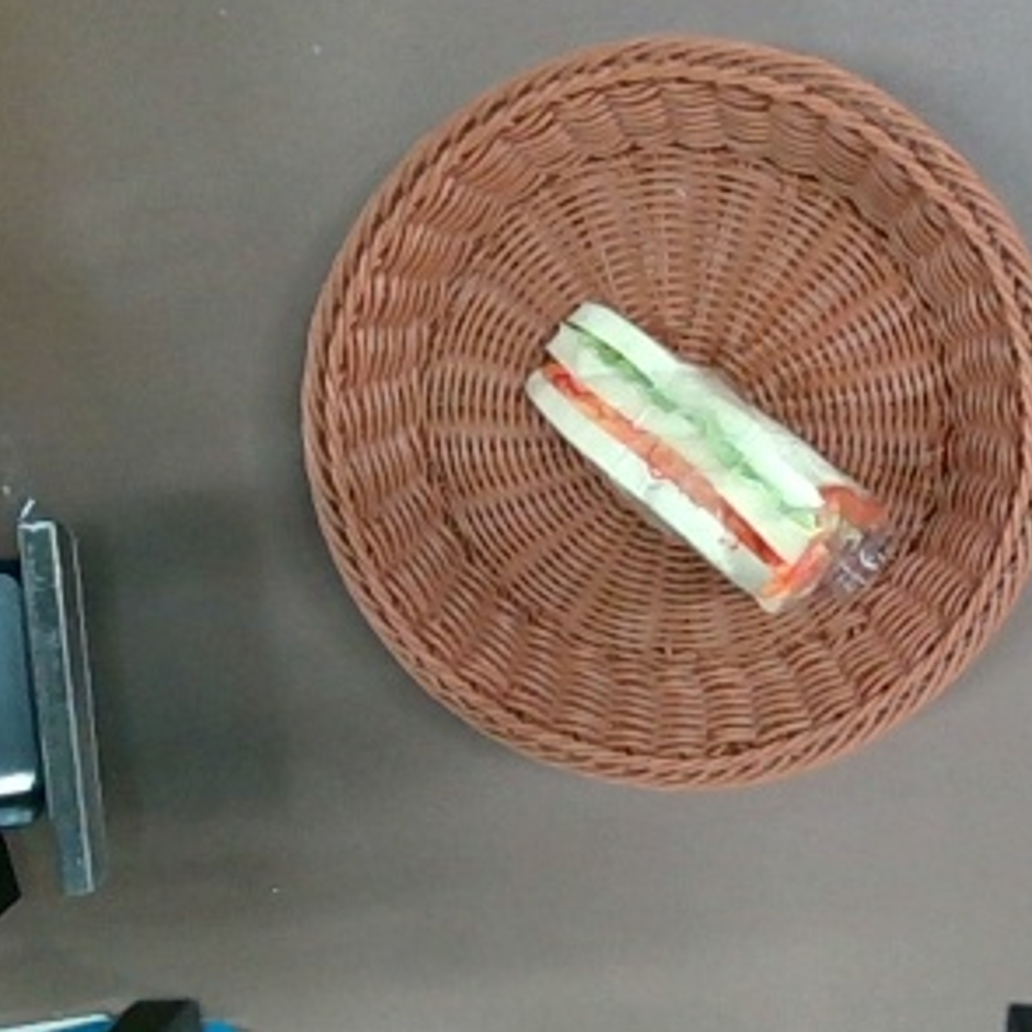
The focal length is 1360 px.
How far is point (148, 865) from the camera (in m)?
0.65
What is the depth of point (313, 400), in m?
0.52
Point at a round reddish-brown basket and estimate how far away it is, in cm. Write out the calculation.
Location: (732, 190)
Edge pixels: (683, 40), (683, 785)
Size in the image = 785 - 40 = 745 px
Physical size ≈ 29.1 cm
Distance from the camera = focal length × physical size / size in the image = 1360 × 29.1 / 745 = 53.1 cm
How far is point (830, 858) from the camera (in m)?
0.64
